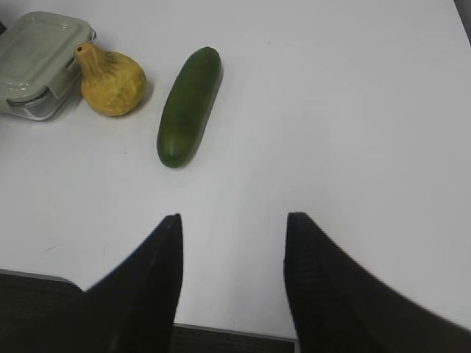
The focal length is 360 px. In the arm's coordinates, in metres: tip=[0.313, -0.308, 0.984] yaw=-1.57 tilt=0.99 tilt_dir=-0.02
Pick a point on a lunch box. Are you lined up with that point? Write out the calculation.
Lunch box: at (37, 62)
Going straight down, the gripper lands at: (223, 333)
Offset right in the picture ~ -0.202 m
Offset up in the picture ~ 0.265 m
Picture right, in the arm's axes = (cos(yaw), sin(yaw)) = (cos(-1.57), sin(-1.57)) = (0.001, -1.000)
Picture up, in the arm's axes = (-sin(yaw), cos(yaw)) = (1.000, 0.001)
Move = offset right * picture right + offset up * picture up = -0.202 * (0.001, -1.000) + 0.265 * (1.000, 0.001) = (0.265, 0.202) m
New position = tip + move = (0.313, -0.308) + (0.265, 0.202) = (0.578, -0.106) m
Length of the move = sqrt(0.265**2 + 0.202**2) = 0.333 m
Lined up (within 0.02 m)? 0.333 >= 0.02, so no
